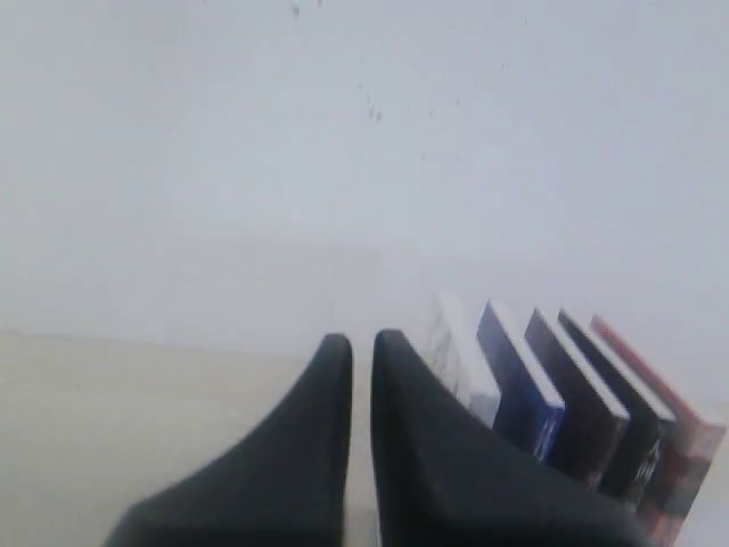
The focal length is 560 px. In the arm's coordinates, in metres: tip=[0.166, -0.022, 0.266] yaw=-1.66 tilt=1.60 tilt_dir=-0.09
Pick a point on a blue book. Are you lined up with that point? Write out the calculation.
Blue book: pixel (517, 381)
Where the gripper would land if lowered straight down: below the image
Error right in the image ≈ 0.115 m
Error up in the image ≈ 0.200 m
Image right, in the arm's axes = (cos(yaw), sin(yaw)) = (cos(-1.66), sin(-1.66)) = (-0.089, -0.996)
Image up, in the arm's axes = (-sin(yaw), cos(yaw)) = (0.996, -0.089)
Move = error right × image right + error up × image up = 0.115 × (-0.089, -0.996) + 0.200 × (0.996, -0.089) = (0.189, -0.132) m
Goal = tip + move = (0.166, -0.022) + (0.189, -0.132) = (0.355, -0.154) m
Length of the move = √(0.189² + (-0.132)²) = 0.231 m
Lined up (within 0.02 m)? 0.231 ≥ 0.02, so no
